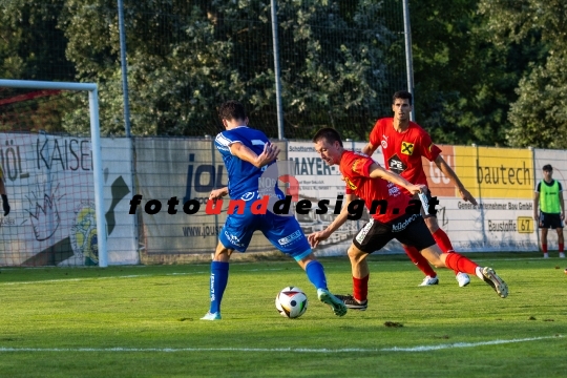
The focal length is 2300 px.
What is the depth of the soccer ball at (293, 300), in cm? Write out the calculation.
Opposite edges: (275, 302), (307, 302)
Actual span: about 27.4 cm
Apparent span = 307 - 275 = 32 px
Depth = focal length * actual span / apparent span = 2300 * 27.4 / 32 = 1969.4 cm
